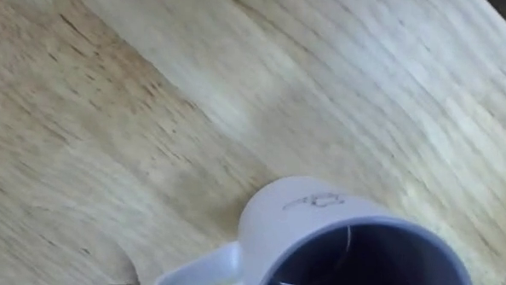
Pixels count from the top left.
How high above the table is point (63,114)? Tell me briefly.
Its height is 0 mm.
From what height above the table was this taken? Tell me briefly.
It's 339 mm up.
